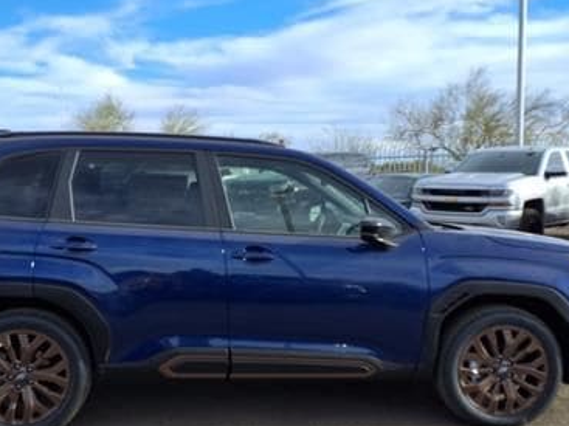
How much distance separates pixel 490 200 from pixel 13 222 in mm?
10206

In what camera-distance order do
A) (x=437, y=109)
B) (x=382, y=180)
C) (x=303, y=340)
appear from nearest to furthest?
(x=303, y=340)
(x=382, y=180)
(x=437, y=109)

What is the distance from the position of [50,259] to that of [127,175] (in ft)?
2.26

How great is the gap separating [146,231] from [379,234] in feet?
4.52

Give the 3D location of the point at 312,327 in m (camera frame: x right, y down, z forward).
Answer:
(0.16, 0.68, 4.56)

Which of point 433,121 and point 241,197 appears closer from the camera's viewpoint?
point 241,197

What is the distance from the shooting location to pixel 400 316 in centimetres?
459

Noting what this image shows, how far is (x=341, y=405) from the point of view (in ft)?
17.1

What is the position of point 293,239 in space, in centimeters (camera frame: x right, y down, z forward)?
(5, 16, 461)

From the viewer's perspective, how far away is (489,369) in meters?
4.75

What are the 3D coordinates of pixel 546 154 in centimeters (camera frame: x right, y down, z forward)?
(495, -111, 1481)

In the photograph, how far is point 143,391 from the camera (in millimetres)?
5554

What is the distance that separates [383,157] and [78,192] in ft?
75.5

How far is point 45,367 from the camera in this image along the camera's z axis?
178 inches

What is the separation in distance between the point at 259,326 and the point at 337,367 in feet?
1.74

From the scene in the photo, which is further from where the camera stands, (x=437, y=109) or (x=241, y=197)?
(x=437, y=109)

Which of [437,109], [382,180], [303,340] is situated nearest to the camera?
[303,340]

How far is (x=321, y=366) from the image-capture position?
4.58 m

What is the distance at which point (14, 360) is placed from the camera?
177 inches

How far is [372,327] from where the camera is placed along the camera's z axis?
15.1 ft

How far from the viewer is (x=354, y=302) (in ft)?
14.9

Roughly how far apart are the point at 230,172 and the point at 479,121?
27544 mm

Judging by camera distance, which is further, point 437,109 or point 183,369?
point 437,109
